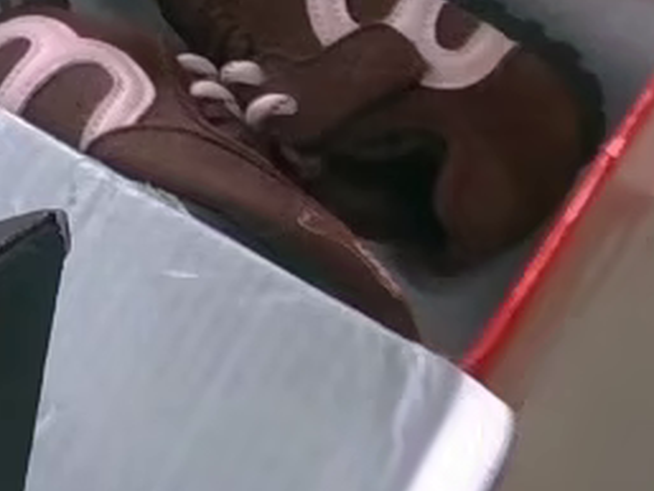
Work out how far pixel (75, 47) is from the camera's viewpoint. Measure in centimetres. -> 24.5
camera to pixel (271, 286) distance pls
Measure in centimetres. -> 16.7
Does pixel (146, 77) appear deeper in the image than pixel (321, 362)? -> yes
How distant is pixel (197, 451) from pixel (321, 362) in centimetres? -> 2.4
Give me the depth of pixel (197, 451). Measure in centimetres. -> 16.0
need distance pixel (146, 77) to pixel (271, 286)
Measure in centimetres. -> 9.3
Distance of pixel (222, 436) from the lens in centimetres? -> 16.0
